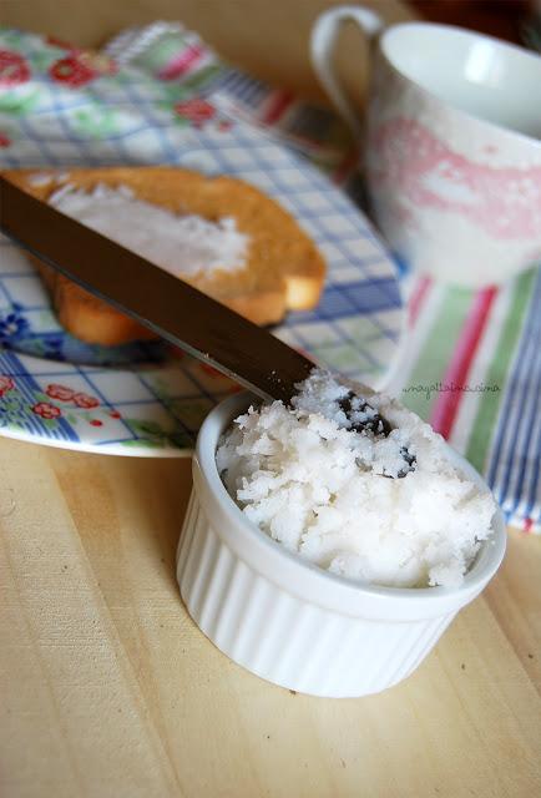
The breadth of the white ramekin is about 8.5 cm.
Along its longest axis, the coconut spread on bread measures 8.0 cm.
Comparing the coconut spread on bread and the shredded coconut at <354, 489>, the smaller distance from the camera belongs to the shredded coconut.
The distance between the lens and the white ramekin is 39.7 cm.
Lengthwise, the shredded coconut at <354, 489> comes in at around 7.9 cm.
